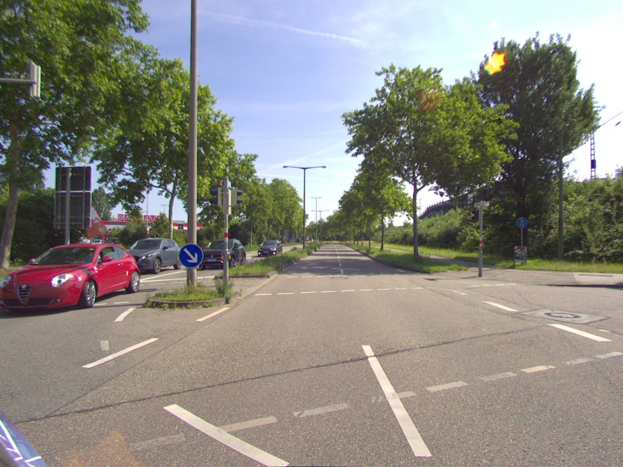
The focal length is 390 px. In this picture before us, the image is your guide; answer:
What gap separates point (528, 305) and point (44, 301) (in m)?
11.4

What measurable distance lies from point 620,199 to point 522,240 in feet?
23.5

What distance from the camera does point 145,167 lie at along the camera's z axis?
28.7 metres

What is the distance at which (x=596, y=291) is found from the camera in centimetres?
1341

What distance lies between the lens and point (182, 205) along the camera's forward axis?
41.0 m

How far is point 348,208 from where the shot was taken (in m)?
60.6

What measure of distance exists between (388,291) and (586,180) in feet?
97.3

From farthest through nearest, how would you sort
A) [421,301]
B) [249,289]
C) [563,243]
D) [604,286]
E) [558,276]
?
[563,243]
[558,276]
[604,286]
[249,289]
[421,301]

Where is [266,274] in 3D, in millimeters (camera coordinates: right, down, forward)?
(-1798, 1623, 15580)

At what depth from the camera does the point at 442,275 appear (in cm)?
1941

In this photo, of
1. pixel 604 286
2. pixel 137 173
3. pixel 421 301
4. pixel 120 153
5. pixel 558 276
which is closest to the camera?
pixel 421 301

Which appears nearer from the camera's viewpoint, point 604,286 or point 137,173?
point 604,286

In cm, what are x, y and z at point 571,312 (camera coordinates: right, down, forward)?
(595, 176, 894)

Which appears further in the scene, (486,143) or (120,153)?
(120,153)

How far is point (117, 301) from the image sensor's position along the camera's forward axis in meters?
9.69

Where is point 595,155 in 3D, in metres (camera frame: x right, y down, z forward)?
(26.73, -7.18, 36.68)

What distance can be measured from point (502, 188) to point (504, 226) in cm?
397

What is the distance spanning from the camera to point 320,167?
46799mm

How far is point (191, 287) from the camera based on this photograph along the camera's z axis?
12.6 m

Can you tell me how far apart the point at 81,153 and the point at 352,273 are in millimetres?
14467

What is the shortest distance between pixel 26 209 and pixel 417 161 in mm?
25509

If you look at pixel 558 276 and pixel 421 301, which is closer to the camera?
pixel 421 301

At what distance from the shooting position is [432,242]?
63117 mm
